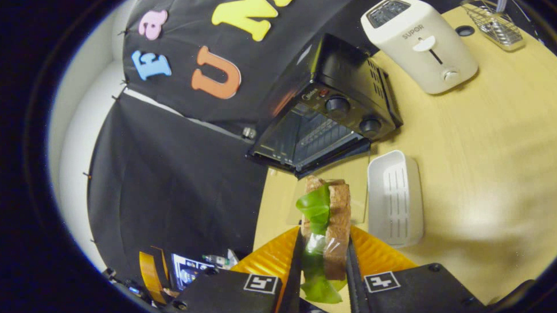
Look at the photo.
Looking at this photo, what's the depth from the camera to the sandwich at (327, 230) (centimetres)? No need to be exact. around 11 cm
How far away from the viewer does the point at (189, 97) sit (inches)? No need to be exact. around 37 in
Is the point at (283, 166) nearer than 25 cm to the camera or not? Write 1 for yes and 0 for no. 0
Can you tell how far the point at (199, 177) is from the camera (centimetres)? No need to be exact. around 128 cm
